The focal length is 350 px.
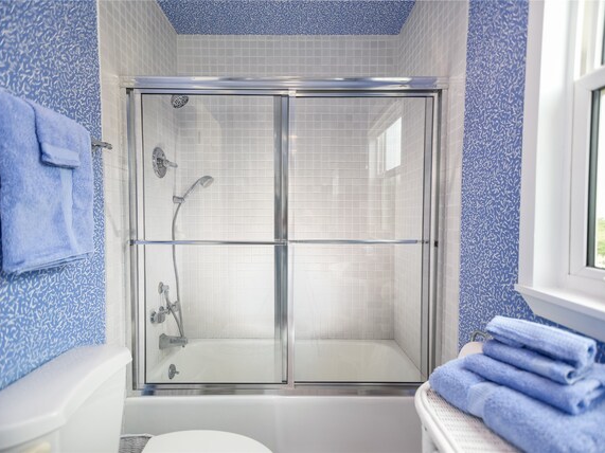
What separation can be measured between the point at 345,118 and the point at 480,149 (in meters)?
0.66

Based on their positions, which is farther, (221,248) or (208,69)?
(208,69)

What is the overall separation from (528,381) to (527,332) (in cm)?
11

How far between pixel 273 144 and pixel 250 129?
0.14 m

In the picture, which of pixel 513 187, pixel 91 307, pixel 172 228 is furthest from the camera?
pixel 172 228

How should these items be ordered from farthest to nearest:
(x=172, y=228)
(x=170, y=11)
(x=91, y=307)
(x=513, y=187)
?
(x=170, y=11), (x=172, y=228), (x=91, y=307), (x=513, y=187)

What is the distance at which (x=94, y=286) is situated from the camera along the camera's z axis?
1462mm

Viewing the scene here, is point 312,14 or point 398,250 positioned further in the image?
point 312,14

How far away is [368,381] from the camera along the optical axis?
180 centimetres

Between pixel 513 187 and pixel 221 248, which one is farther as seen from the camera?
pixel 221 248

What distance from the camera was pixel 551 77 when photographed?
3.37 ft

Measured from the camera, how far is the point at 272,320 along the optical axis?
1.84m

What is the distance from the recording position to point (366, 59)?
2.55 metres

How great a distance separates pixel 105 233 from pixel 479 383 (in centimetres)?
152

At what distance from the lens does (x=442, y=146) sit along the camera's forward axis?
1.72m

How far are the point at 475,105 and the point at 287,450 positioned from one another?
1.76 metres

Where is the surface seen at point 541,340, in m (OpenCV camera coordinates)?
(0.50, 0.24, 0.74)

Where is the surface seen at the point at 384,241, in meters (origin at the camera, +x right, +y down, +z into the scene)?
(0.42, 0.08, 1.78)

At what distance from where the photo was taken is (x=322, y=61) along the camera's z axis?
2.53 m

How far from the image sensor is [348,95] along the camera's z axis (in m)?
1.74

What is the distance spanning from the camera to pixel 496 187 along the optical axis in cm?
126

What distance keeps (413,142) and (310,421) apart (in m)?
1.47

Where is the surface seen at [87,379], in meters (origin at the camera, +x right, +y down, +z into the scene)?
(-0.63, 0.44, 1.00)
